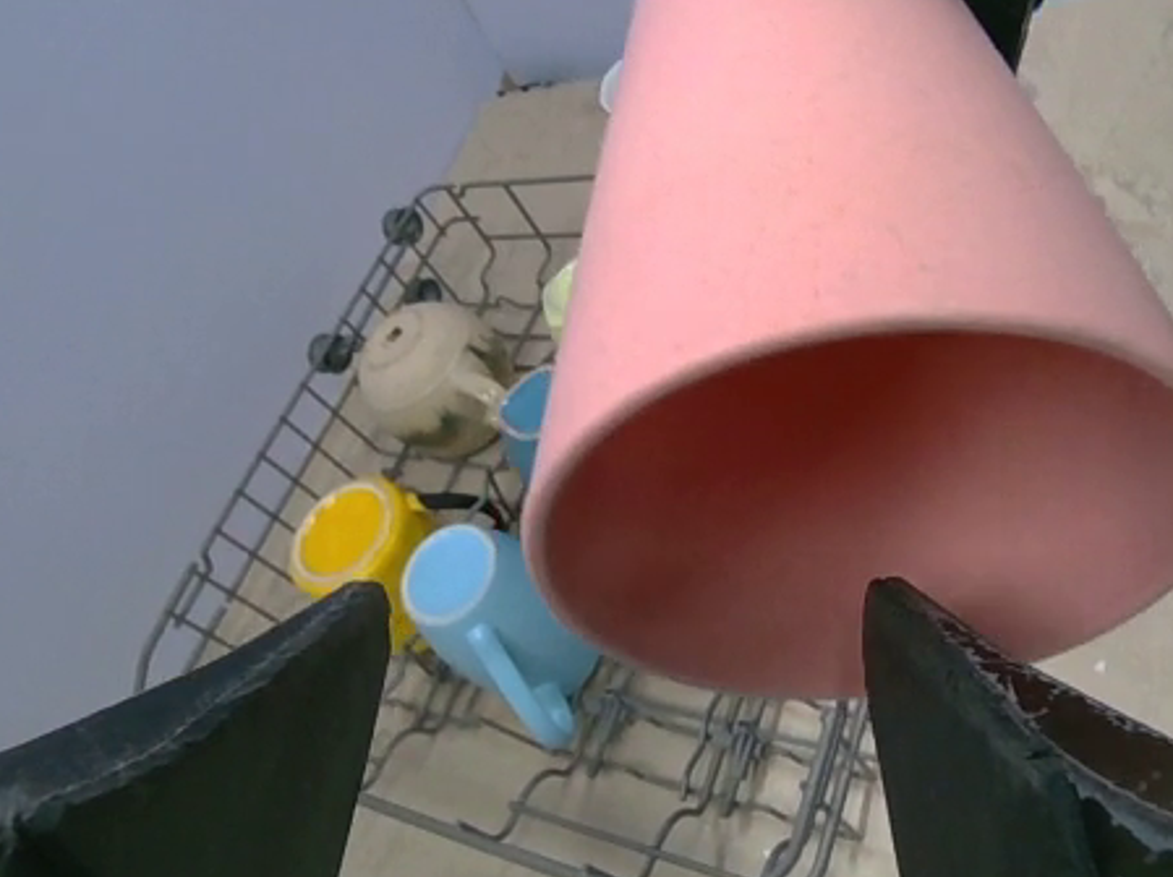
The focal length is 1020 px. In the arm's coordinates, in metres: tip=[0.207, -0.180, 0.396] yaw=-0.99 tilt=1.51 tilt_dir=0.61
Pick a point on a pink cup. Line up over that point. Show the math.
Pink cup: at (745, 411)
Going straight down, the gripper lands at: (623, 605)
Gap right in the image ≈ 0.016 m
Gap up in the image ≈ 0.042 m
Image right, in the arm's axes = (cos(yaw), sin(yaw)) = (cos(-0.99), sin(-0.99)) = (0.549, -0.836)
Image up, in the arm's axes = (-sin(yaw), cos(yaw)) = (0.836, 0.549)
Move = gap right * image right + gap up * image up = 0.016 * (0.549, -0.836) + 0.042 * (0.836, 0.549) = (0.044, 0.010) m
New position = tip + move = (0.207, -0.180) + (0.044, 0.010) = (0.251, -0.170) m
Length of the move = sqrt(0.044^2 + 0.010^2) = 0.045 m
Lined up already (within 0.02 m)? 0.045 >= 0.02, so no
